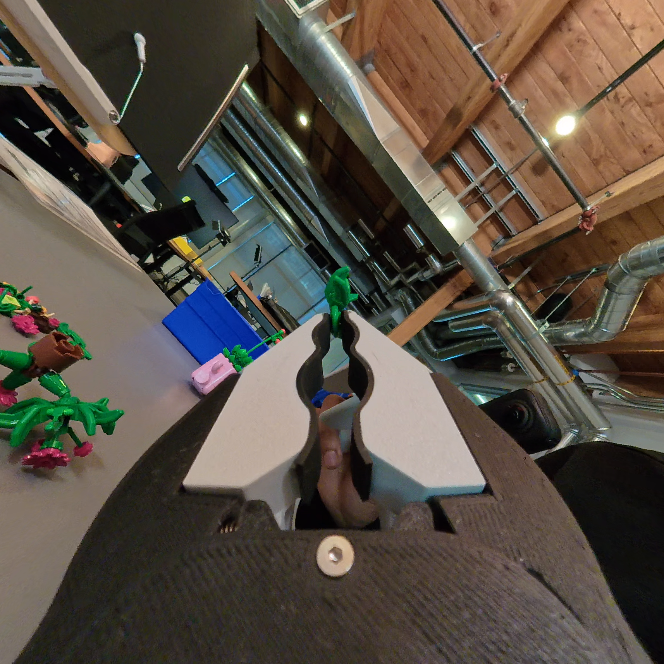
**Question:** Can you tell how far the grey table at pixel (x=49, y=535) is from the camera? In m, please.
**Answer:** 0.120 metres

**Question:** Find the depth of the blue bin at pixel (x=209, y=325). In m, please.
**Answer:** 0.526 metres

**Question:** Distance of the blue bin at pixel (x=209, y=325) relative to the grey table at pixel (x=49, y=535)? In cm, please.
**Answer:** 42.6 centimetres

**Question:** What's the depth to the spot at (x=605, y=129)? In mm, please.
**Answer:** 2158 millimetres

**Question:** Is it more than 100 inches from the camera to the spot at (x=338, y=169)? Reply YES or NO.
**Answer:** YES

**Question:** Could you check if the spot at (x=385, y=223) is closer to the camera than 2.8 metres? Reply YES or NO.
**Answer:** NO

